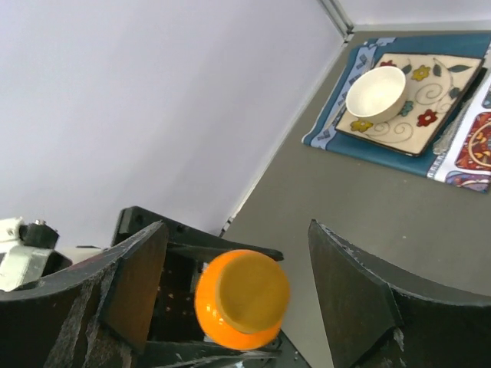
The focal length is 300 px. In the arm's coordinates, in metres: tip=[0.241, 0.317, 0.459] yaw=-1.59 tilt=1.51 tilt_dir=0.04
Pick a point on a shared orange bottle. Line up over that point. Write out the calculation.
Shared orange bottle: pixel (242, 289)
Where the gripper would land: (445, 336)
Error right in the picture: about -0.030 m
Error up in the picture: about -0.017 m, ignoring height (the point only appears above the landing spot because of the viewpoint)
Picture right, in the arm's axes = (cos(yaw), sin(yaw)) = (cos(-1.59), sin(-1.59)) = (-0.019, -1.000)
Picture up, in the arm's axes = (-sin(yaw), cos(yaw)) = (1.000, -0.019)
Move = error right * picture right + error up * picture up = -0.030 * (-0.019, -1.000) + (-0.017) * (1.000, -0.019) = (-0.016, 0.030) m
Target = tip + move = (0.241, 0.317) + (-0.016, 0.030) = (0.225, 0.347) m
Length of the move = sqrt((-0.016)^2 + 0.030^2) = 0.034 m
Lined up already (within 0.02 m)? 0.034 >= 0.02, so no
